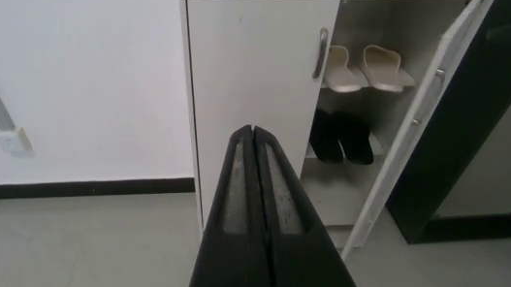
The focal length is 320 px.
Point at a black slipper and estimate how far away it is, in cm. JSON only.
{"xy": [351, 127], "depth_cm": 98.9}
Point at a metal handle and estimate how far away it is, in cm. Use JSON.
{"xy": [323, 30], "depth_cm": 60.1}
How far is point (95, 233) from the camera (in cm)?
117.9
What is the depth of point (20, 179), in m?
1.234
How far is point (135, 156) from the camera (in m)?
1.190
